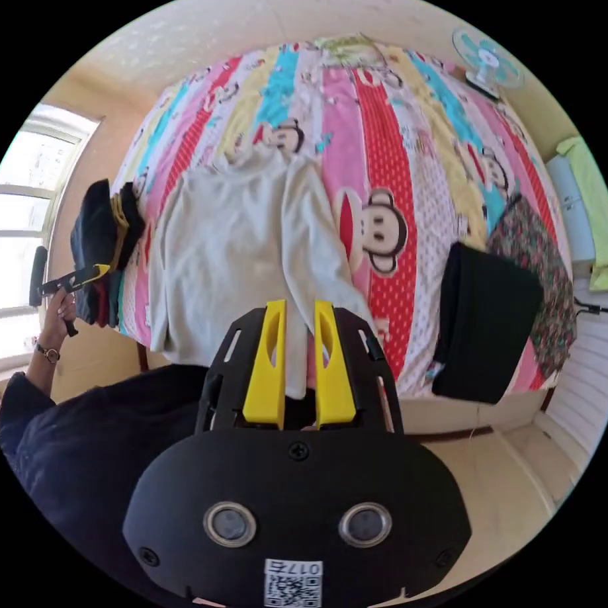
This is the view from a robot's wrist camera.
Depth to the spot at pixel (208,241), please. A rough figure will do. About 41 cm.
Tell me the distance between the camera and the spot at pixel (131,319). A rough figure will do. About 50 cm.
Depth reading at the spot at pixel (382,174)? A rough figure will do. About 35 cm.
